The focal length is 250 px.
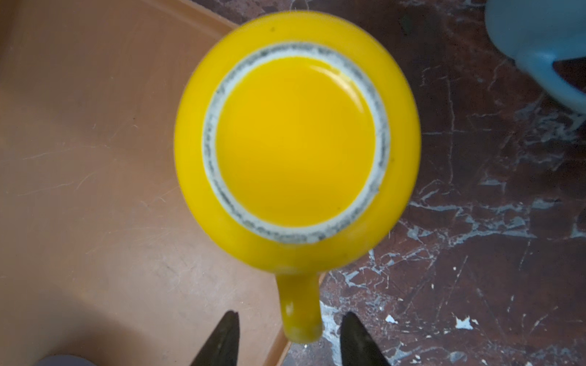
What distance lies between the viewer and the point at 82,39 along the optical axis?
0.17 m

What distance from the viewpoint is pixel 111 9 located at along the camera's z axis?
0.538 feet

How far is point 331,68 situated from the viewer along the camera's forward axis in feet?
0.22

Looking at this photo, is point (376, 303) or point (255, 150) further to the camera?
point (376, 303)

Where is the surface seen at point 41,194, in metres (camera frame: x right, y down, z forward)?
(-0.185, 0.008, 0.175)

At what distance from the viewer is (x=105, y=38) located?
0.543ft

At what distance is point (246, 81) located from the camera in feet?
0.22

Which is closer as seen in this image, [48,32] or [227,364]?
[227,364]

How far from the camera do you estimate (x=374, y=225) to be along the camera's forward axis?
0.07m

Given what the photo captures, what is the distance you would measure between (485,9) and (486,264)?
15.6cm

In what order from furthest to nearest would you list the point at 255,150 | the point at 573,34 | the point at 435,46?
the point at 435,46 > the point at 573,34 > the point at 255,150

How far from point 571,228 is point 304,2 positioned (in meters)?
0.23

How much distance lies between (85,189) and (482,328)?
0.30 metres

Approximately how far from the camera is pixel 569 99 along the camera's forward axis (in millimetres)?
112

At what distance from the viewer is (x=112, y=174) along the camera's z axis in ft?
0.56

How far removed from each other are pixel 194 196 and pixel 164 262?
13.0 centimetres

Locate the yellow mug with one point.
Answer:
(296, 139)

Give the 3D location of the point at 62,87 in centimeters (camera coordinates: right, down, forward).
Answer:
(-16.2, -6.4, 16.9)
